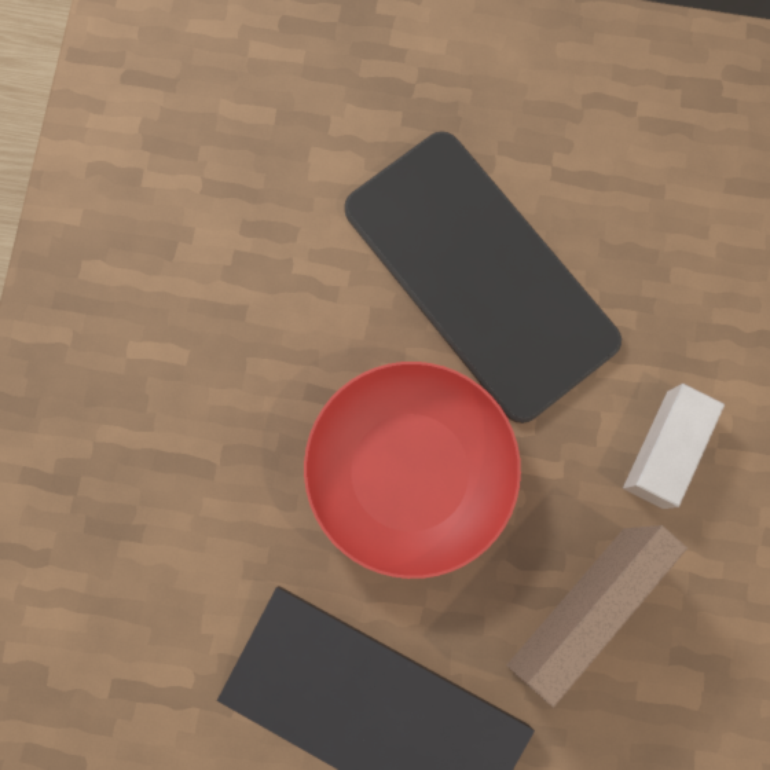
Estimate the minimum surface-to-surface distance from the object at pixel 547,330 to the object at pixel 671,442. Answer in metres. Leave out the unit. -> 0.033
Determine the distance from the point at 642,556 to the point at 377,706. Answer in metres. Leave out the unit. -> 0.146
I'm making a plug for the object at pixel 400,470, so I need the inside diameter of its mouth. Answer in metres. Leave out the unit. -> 0.102
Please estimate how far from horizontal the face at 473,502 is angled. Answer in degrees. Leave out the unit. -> 28
